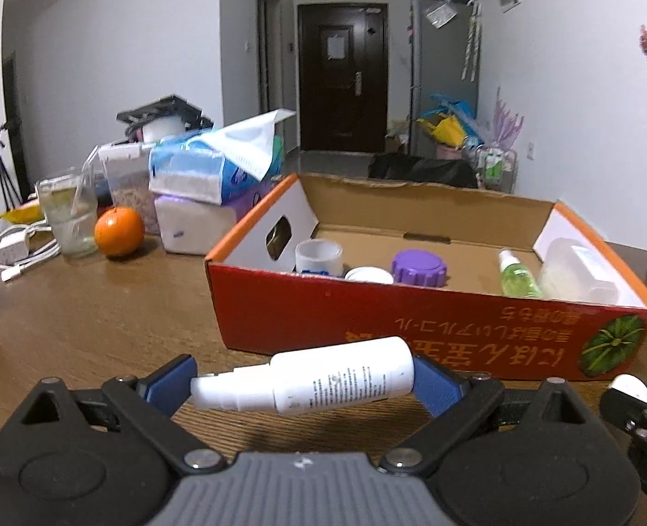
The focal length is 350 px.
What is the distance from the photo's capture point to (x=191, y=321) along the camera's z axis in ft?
0.877

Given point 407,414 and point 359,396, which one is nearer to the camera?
point 359,396

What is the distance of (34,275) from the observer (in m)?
0.329

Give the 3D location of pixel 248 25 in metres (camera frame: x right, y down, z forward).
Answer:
(-0.647, -2.180, 2.563)

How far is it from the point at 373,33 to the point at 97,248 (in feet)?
14.858

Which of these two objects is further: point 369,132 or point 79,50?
point 369,132

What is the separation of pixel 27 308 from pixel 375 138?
4.587 m

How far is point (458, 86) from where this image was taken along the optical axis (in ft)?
7.985

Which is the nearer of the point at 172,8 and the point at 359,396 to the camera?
the point at 359,396

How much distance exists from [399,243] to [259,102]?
10.853 feet

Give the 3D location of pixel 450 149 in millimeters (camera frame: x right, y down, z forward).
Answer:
(911, -810, 2253)

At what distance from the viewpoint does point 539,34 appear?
3.879ft

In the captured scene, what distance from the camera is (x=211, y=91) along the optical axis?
2.320 meters

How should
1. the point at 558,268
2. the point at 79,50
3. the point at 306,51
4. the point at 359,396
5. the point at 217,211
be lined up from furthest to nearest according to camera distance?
the point at 306,51
the point at 79,50
the point at 217,211
the point at 558,268
the point at 359,396

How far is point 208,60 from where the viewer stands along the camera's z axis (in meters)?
2.198

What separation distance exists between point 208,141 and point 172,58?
8.610 feet

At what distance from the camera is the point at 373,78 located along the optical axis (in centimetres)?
400.6

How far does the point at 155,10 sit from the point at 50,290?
2.876 m

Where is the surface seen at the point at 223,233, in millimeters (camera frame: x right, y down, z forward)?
(-104, -31, 350)

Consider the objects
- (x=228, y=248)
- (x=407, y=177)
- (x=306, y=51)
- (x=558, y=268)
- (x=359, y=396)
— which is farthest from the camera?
(x=306, y=51)

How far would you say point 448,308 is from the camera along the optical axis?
18.7cm

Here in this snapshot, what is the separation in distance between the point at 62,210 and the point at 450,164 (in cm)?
139.4

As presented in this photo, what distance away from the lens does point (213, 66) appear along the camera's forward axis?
2.222 metres
